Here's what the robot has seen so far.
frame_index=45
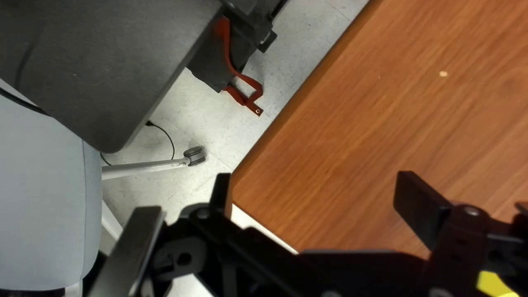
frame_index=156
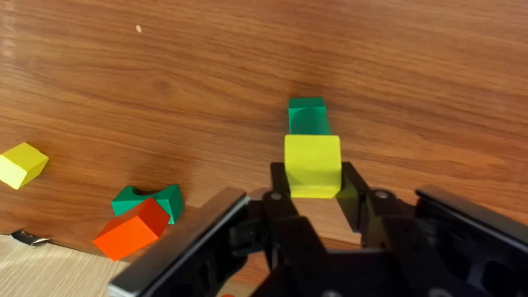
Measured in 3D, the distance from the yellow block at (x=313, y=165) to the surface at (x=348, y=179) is 2 centimetres.
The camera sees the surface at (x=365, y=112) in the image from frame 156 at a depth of 28 centimetres.
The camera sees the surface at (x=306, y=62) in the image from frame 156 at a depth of 26 centimetres.
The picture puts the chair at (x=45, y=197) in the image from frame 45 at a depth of 61 centimetres.
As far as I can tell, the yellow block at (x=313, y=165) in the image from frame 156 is 16 centimetres from the camera.
